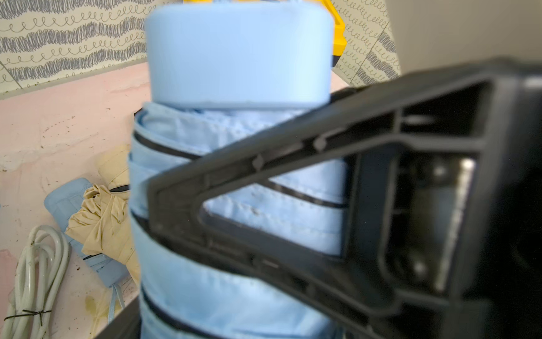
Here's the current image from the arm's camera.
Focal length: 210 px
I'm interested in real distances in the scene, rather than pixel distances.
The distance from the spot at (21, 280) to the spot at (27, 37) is 41.2 centimetres.
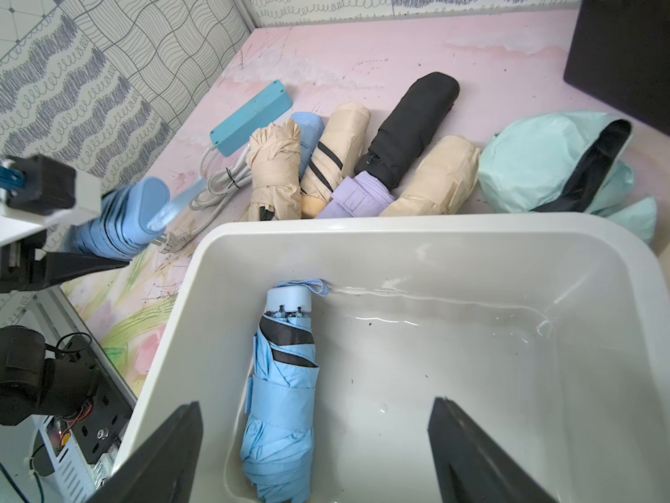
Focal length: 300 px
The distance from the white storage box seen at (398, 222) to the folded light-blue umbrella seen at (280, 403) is 17.6 centimetres.
